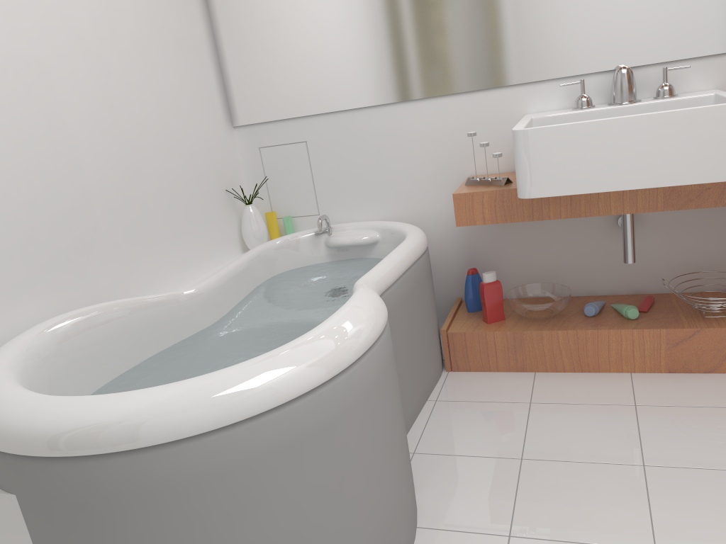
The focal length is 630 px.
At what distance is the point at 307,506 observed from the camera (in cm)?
124

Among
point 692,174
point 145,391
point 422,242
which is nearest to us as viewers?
point 145,391

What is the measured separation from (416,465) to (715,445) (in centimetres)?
86

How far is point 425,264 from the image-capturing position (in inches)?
91.5

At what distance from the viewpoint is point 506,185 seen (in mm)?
2259

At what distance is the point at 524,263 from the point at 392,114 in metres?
0.83

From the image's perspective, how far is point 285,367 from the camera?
120 centimetres

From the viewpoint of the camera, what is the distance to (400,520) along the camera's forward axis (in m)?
1.51

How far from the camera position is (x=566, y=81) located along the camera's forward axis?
235cm

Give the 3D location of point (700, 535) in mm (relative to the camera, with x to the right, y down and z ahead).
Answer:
(794, 620, 1477)

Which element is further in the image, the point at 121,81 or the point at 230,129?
the point at 230,129

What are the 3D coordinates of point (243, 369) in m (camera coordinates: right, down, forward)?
(-0.23, 0.18, 1.19)

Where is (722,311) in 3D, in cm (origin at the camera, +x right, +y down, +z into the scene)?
(124, 14, 217)

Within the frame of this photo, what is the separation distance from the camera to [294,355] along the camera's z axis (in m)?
1.23

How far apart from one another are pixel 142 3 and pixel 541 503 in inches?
84.4

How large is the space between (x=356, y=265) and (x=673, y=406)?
4.11ft

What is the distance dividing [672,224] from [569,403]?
2.72 ft

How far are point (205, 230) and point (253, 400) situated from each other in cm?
157

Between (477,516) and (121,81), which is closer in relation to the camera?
(477,516)

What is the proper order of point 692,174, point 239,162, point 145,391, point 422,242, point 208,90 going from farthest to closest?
point 239,162, point 208,90, point 422,242, point 692,174, point 145,391

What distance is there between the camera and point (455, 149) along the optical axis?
2562mm

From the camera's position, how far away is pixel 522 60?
237 centimetres

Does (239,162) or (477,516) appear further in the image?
(239,162)
